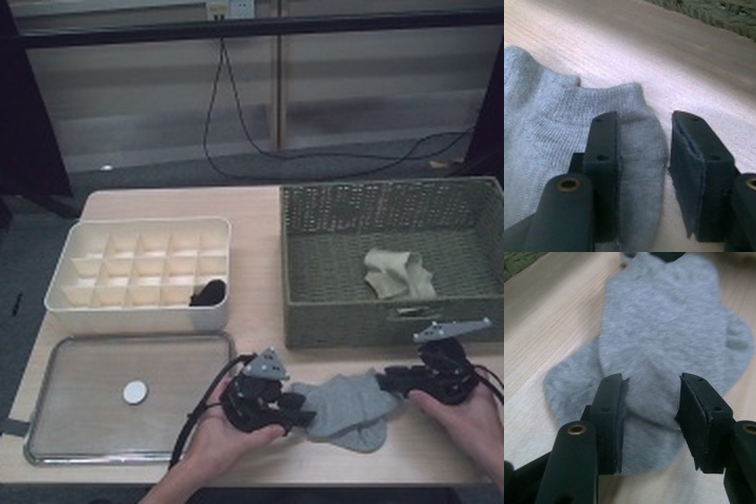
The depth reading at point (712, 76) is 12 cm.
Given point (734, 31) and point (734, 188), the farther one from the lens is point (734, 31).
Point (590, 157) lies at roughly 7 cm from the camera.
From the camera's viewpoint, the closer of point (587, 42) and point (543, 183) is point (543, 183).
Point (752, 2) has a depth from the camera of 10 cm.
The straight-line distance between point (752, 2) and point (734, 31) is 2 cm.
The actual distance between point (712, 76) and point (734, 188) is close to 6 cm.
